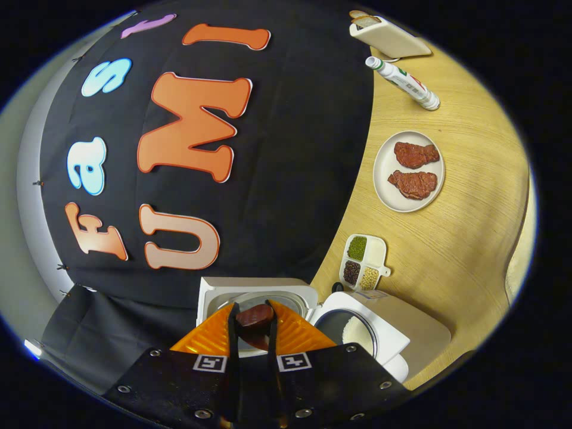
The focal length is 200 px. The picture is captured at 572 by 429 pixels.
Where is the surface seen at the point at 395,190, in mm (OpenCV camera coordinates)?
(267, -65, 404)

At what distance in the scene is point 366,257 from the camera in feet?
1.428

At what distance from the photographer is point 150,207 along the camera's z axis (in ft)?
1.685

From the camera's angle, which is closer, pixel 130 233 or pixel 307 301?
pixel 307 301

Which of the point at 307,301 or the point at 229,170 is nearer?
the point at 307,301

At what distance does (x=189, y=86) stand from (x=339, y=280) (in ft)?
2.547

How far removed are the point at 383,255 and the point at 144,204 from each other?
71.1cm

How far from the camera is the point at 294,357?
6.3cm

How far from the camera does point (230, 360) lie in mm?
60

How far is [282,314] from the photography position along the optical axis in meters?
0.113

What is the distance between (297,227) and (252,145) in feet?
1.173

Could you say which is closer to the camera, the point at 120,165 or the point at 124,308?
the point at 120,165

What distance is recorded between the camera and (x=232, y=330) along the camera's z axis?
9.1 cm

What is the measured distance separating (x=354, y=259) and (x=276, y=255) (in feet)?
1.142

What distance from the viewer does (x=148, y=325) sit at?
548mm

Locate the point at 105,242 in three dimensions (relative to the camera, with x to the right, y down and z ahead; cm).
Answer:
(-72.4, 12.8, 51.5)

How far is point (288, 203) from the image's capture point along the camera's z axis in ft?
2.106

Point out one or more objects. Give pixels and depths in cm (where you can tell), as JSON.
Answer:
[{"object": "white bottle", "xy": [403, 80]}, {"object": "table", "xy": [468, 239]}, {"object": "white toaster-like box", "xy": [389, 37]}, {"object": "spoon handle", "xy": [254, 315], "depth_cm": 10.8}, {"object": "open pot", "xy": [350, 332]}]
